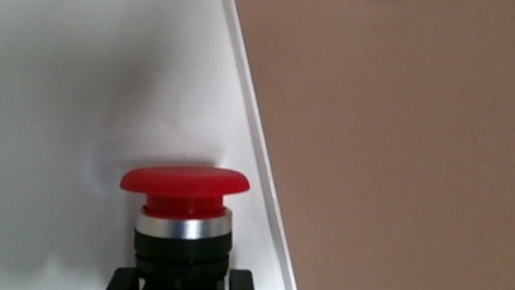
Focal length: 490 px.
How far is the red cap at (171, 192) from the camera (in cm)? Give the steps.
Actual span ≈ 3.2 cm
Endpoints: (132, 192), (242, 192)
Span in pixels = 242 - 132 = 110 px
Distance from the camera = focal length × actual span / span in pixels = 490 × 3.2 / 110 = 14.3 cm
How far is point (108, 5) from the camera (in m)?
0.179
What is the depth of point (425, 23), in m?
0.353
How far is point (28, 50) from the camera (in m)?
0.176
